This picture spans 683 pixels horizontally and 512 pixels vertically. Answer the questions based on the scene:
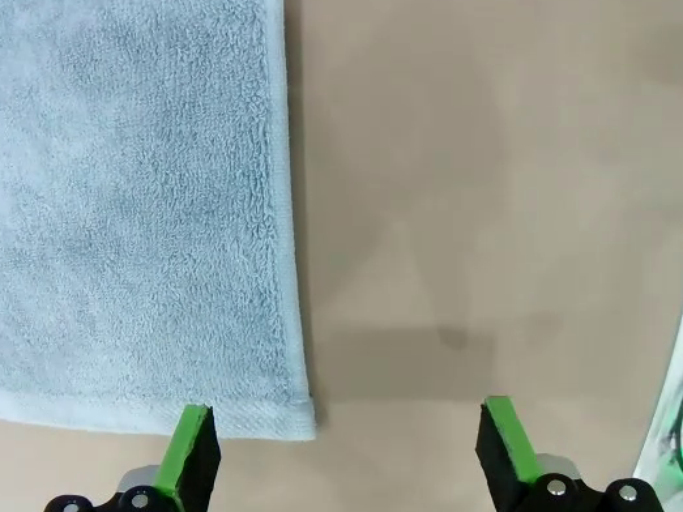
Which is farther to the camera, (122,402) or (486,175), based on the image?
(122,402)

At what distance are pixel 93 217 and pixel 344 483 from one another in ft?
0.474

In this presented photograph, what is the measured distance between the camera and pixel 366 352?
0.163m

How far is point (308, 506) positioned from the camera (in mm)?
187

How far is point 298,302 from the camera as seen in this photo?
159mm

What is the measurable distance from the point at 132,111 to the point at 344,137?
2.81 inches

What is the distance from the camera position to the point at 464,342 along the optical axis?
0.523 feet

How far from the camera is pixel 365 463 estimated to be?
7.00 inches

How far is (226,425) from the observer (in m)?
0.176

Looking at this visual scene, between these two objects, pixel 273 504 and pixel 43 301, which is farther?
pixel 273 504

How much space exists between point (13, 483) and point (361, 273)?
0.787ft

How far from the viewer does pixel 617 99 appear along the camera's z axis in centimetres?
13.1

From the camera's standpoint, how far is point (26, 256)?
0.530 feet

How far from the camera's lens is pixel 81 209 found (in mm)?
154

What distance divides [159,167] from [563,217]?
13.5 cm

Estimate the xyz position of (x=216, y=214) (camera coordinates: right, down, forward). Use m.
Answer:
(-0.041, -0.014, 0.152)

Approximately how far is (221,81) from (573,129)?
0.113m

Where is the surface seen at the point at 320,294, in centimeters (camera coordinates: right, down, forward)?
(-0.7, 1.3, 15.8)

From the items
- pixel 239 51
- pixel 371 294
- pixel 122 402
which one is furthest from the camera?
pixel 122 402

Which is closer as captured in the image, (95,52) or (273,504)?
(95,52)

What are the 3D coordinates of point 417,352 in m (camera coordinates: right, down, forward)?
(0.026, 0.033, 0.162)

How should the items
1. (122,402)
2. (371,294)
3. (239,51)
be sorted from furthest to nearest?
(122,402), (371,294), (239,51)

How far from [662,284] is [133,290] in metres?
0.196
